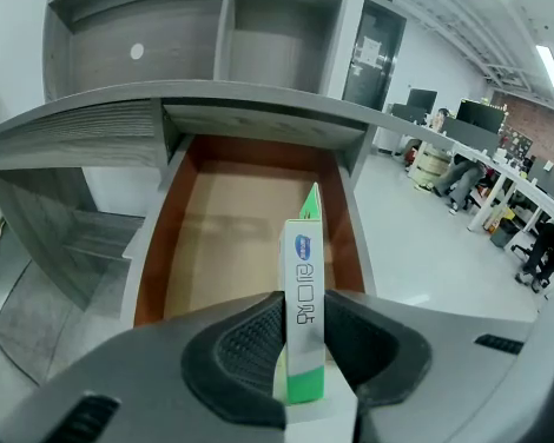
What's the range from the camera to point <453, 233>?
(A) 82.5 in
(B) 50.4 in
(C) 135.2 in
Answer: (B) 50.4 in
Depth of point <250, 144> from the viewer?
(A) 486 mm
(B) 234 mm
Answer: (B) 234 mm
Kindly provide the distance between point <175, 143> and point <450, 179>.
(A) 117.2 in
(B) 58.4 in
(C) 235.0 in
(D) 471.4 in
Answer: (A) 117.2 in
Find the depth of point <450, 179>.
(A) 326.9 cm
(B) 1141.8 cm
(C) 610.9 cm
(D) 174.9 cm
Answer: (D) 174.9 cm
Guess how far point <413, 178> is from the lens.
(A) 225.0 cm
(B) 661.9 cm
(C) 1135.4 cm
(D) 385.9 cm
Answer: (A) 225.0 cm
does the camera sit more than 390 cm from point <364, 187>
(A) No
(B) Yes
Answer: (A) No
